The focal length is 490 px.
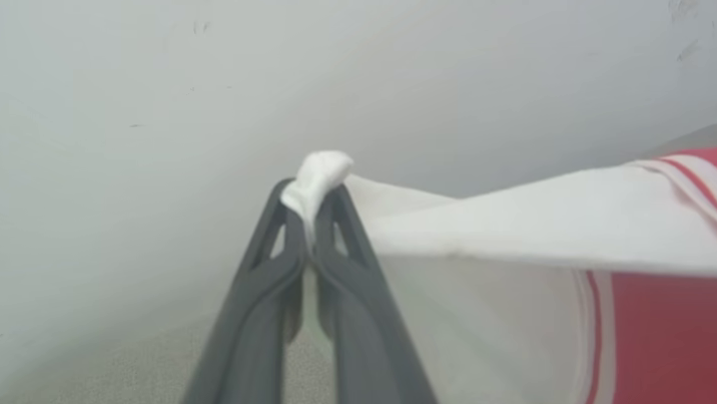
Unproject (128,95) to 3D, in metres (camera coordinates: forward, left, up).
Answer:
(0.521, 0.255, 0.118)

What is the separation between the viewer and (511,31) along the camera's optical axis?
64.9 cm

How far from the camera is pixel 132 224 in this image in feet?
1.977

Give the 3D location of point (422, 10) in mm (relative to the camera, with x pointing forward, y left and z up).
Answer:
(590, -79, 236)

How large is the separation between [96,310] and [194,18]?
1.351 ft

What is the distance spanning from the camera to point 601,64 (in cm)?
73.2

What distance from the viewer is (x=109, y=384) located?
44.6 centimetres

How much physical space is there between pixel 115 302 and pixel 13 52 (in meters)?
0.345

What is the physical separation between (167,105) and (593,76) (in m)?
0.609

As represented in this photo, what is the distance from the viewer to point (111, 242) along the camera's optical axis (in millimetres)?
606

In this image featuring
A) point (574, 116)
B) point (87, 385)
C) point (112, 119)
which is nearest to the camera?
point (87, 385)

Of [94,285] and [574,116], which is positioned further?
[574,116]

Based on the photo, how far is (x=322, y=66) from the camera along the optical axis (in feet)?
1.912

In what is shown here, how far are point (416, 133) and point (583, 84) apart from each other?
27.7 centimetres

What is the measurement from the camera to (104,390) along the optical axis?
442 mm

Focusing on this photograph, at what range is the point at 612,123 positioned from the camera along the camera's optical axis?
2.627ft

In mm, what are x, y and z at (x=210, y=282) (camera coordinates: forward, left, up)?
(688, 206, -112)

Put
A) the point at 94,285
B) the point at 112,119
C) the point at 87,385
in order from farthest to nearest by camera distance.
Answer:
1. the point at 94,285
2. the point at 112,119
3. the point at 87,385

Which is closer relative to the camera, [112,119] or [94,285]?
[112,119]

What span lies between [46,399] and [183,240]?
0.243 metres

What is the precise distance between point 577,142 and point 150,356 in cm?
68.3

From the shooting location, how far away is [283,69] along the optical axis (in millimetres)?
568

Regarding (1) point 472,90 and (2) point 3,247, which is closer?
(2) point 3,247
